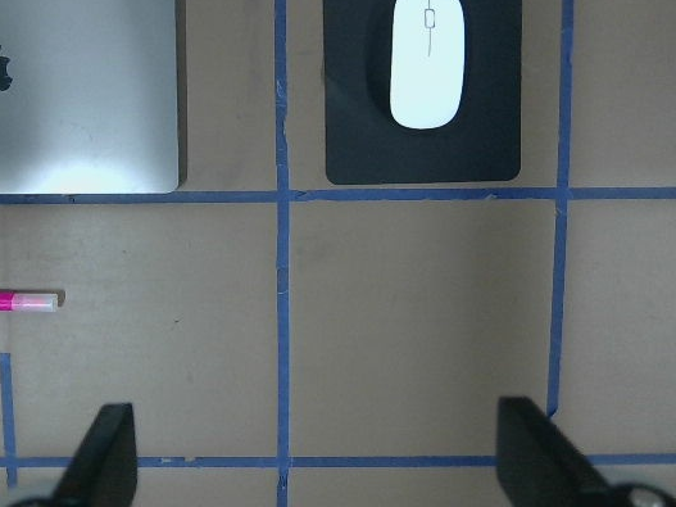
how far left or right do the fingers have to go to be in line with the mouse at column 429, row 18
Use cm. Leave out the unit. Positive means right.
11.6
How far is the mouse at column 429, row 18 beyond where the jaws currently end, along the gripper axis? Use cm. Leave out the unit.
33.8
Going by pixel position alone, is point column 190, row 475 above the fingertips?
no
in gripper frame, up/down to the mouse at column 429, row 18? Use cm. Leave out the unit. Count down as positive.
-16.6
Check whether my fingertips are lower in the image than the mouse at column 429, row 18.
yes
